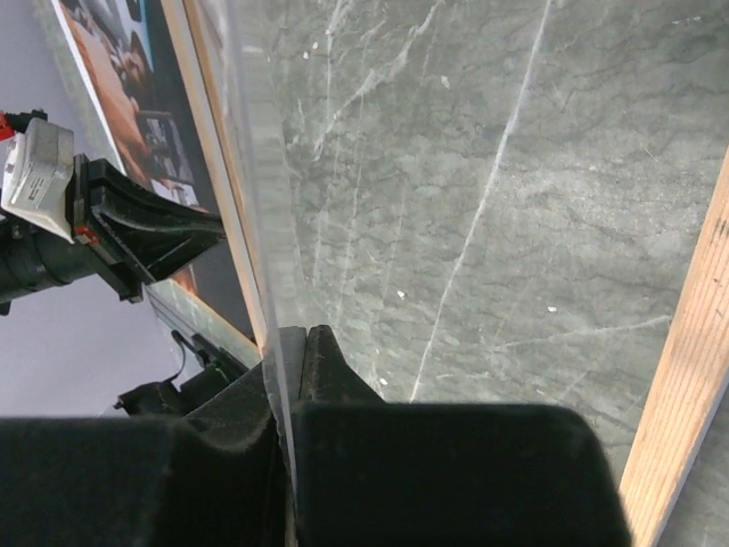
range to the surface at (688, 132) = 155 mm
viewer distance to the surface at (293, 162) = 321 mm
camera-nearest of the surface at (418, 238) and the surface at (648, 294) = the surface at (648, 294)
the surface at (463, 238) distance from lens = 244 mm
the surface at (563, 253) depth = 206 mm
viewer distance to the surface at (728, 228) = 152 mm
3D dist the surface at (728, 228) to the surface at (418, 238) = 139 mm
